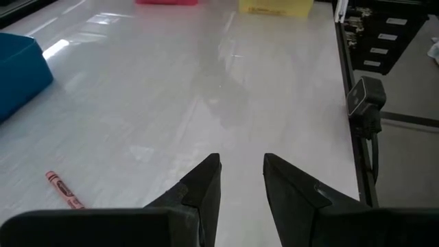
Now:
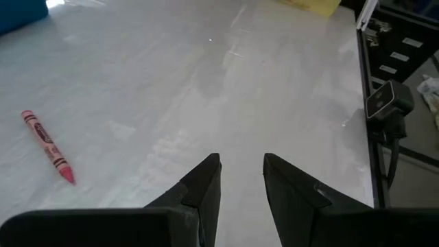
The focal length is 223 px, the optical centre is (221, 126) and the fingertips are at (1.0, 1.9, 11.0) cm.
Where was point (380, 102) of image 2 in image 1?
[356, 99]
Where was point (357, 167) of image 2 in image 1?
[344, 161]
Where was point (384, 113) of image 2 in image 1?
[361, 109]
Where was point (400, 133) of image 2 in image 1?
[376, 128]
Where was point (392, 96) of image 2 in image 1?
[364, 93]
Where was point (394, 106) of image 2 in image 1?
[368, 102]
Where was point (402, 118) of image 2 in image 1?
[378, 112]
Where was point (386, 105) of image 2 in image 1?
[360, 102]
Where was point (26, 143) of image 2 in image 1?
[53, 199]
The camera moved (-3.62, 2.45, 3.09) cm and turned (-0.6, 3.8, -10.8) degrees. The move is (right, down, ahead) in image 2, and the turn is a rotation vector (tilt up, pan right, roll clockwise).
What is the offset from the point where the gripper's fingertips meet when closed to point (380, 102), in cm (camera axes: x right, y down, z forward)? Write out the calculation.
Same point in image 1: (356, 99)
Lens distortion: small
Without the rotation = (356, 99) rotated by (0.6, -3.8, 10.8) degrees = (339, 121)
Parallax in x = 339 − 380 = -41 px
Pixels from centre = 339 − 221 = 118 px
Depth = (focal length × move right − pixels from centre × move ahead) / parallax = (223 × (-3.62) − 118 × 3.09) / (-41) = (-807.26 − 364.62) / (-41) = -1171.88 / (-41) = 28.6 cm
Right of the camera ≈ 20.7 cm
Down from the camera ≈ -3.1 cm
Offset = (right, down, depth) − fingertips = (20.7, -3.1, 28.6) − (1.0, 1.9, 11.0) = (19.7, -5.0, 17.6) cm
Between the fingers? no
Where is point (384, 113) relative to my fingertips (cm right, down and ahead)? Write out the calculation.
Same point in image 1: (361, 109)
Lens distortion: small
Without the rotation = (361, 109) rotated by (0.6, -3.8, 10.8) degrees = (342, 132)
Parallax in x = 342 − 384 = -42 px
Pixels from centre = 342 − 221 = 121 px
Depth = (focal length × move right − pixels from centre × move ahead) / parallax = (223 × (-3.62) − 121 × 3.09) / (-42) = (-807.26 − 373.89) / (-42) = -1181.15 / (-42) = 28.1 cm
Right of the camera ≈ 20.8 cm
Down from the camera ≈ -1.7 cm
Offset = (right, down, depth) − fingertips = (20.8, -1.7, 28.1) − (1.0, 1.9, 11.0) = (19.8, -3.6, 17.1) cm
Between the fingers? no
